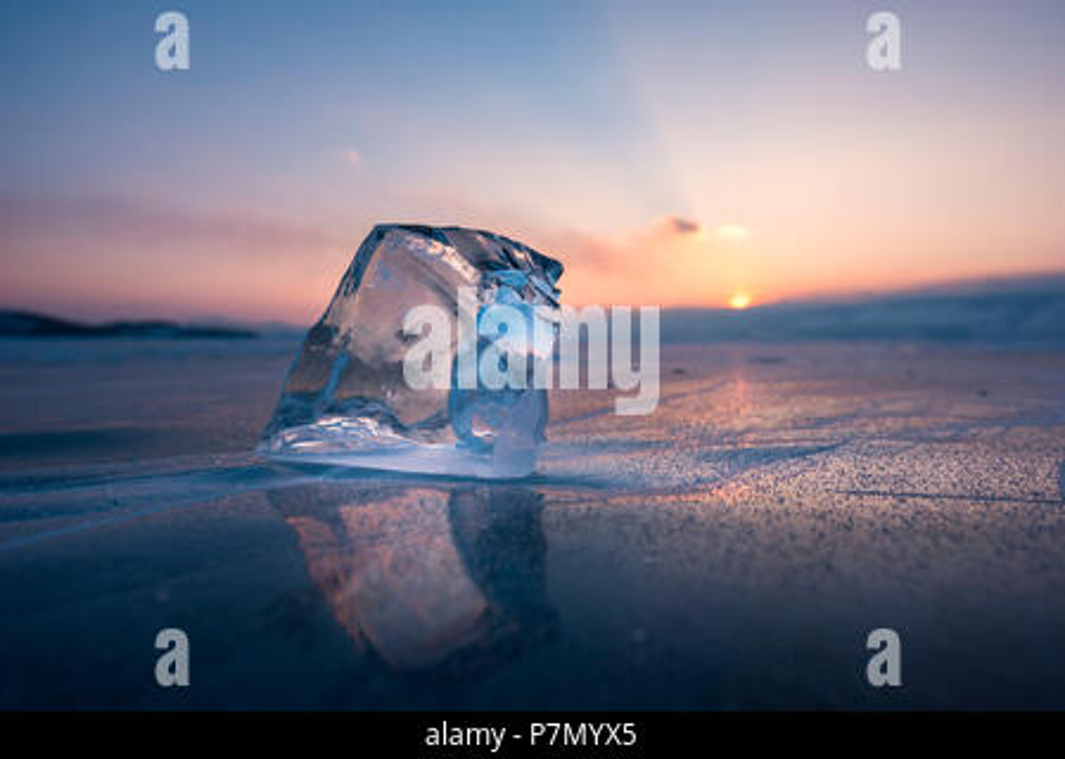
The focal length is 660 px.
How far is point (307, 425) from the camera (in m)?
0.58
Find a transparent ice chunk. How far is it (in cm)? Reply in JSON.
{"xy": [378, 345], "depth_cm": 59.3}
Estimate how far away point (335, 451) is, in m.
0.57
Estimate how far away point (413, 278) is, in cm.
60.4
